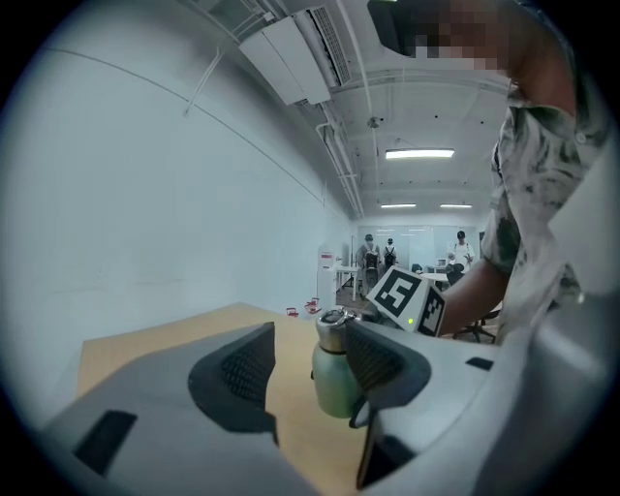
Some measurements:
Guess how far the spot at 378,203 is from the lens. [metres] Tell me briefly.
The camera is separated from the spot at 378,203 by 5.784m.

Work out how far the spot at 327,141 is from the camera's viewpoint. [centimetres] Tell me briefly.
The camera is separated from the spot at 327,141 by 192.5cm.

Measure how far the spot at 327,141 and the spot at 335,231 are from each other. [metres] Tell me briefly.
Taking depth into account, the spot at 327,141 and the spot at 335,231 are 2.437m apart.

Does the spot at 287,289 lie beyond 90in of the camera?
no

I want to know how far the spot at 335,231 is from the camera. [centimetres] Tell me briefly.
From the lens, the spot at 335,231 is about 403.6cm away.

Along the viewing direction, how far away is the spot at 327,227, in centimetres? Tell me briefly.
From where the picture was taken, the spot at 327,227 is about 336.2cm away.

